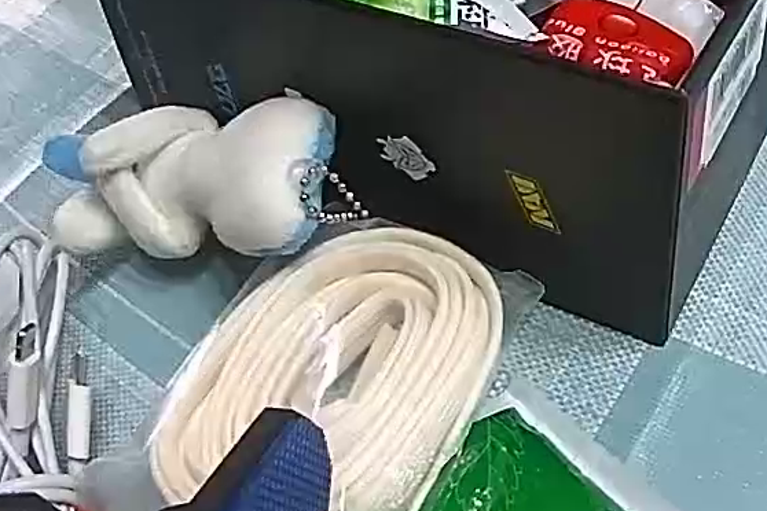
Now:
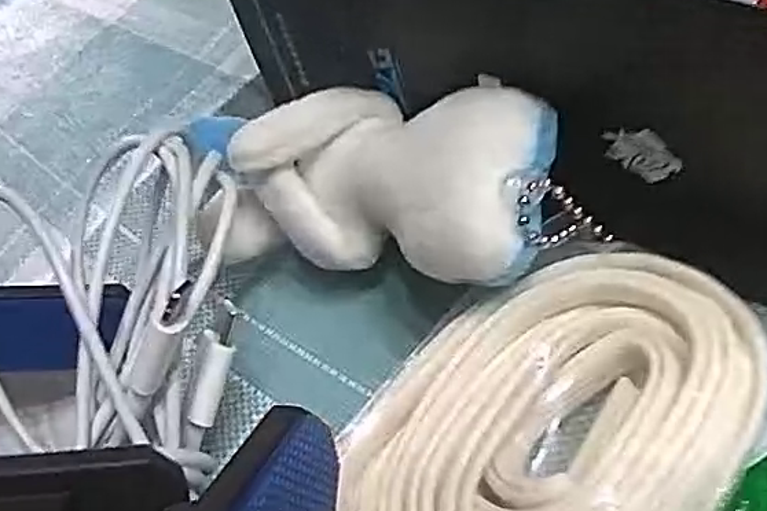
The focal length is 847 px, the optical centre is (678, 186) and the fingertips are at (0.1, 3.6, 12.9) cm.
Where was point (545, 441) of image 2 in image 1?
[326, 374]
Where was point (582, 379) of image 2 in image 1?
[355, 331]
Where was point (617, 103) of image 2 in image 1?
[390, 116]
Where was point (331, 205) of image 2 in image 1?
[162, 202]
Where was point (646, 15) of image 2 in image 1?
[413, 46]
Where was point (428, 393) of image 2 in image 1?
[237, 345]
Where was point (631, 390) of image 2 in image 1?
[390, 334]
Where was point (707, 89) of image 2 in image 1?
[456, 105]
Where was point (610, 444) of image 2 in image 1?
[373, 380]
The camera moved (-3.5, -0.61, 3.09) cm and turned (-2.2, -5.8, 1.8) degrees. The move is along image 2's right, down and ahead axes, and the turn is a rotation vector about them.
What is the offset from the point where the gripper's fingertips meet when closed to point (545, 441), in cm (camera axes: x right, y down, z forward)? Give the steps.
Same point in image 1: (326, 374)
Lens distortion: too large to triangulate
Estimated depth ≈ 13.7 cm
Right of the camera ≈ -2.2 cm
Down from the camera ≈ 4.3 cm
From the fingertips = (right, down, depth) − fingertips = (-2.2, 4.3, 13.7) − (0.1, 3.6, 12.9) = (-2.3, 0.7, 0.8) cm
Between the fingers? maybe
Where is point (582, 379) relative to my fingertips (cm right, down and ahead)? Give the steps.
Same point in image 1: (355, 331)
Lens distortion: too large to triangulate
Estimated depth ≈ 13.9 cm
Right of the camera = (x − centre x) × depth / focal length = (582 − 678) × 13.9 / 847 = -1.6 cm
Down from the camera = (y − centre y) × depth / focal length = (379 − 186) × 13.9 / 847 = 3.2 cm
From the fingertips = (right, down, depth) − fingertips = (-1.6, 3.2, 13.9) − (0.1, 3.6, 12.9) = (-1.7, -0.4, 1.0) cm
Between the fingers? maybe
